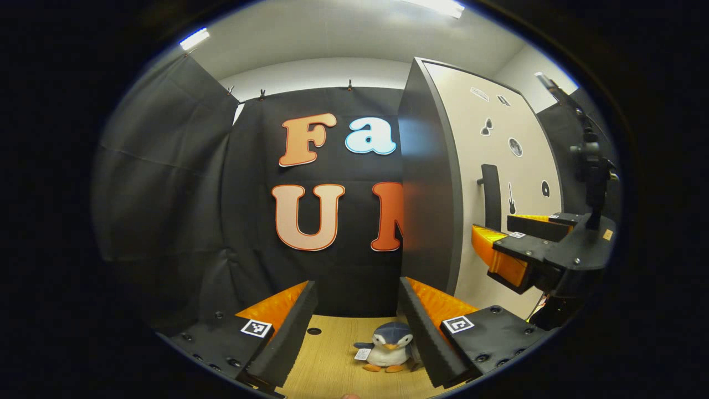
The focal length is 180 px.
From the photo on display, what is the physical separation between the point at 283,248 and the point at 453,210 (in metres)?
0.72

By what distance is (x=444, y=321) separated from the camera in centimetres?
6.4

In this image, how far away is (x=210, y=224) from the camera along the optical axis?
0.61 m

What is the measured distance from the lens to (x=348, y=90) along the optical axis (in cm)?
85.7

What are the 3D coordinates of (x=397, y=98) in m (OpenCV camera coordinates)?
(0.258, -0.686, 0.845)

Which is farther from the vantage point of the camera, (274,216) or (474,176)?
(274,216)

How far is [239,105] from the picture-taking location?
769 millimetres

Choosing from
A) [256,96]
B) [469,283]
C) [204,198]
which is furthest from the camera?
[256,96]

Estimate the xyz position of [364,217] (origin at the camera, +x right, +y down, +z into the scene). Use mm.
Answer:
(47, 71, 711)

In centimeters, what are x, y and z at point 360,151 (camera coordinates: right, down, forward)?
(3.6, -26.8, 78.8)

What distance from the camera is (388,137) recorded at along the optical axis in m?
0.81

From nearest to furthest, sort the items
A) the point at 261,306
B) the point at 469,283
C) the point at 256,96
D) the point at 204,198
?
the point at 261,306, the point at 469,283, the point at 204,198, the point at 256,96

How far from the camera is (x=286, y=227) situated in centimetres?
73.3

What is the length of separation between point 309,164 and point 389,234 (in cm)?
48.9

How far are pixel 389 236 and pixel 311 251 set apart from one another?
336 mm

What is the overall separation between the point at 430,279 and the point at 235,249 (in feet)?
2.73

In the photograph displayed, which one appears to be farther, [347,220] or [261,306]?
[347,220]

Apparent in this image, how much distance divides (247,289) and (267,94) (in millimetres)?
1320

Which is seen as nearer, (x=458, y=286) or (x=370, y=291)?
(x=458, y=286)

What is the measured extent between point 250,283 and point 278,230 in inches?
14.79

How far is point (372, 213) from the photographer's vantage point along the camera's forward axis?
0.71 metres

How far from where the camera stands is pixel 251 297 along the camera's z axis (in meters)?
0.69

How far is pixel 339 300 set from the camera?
0.69 m
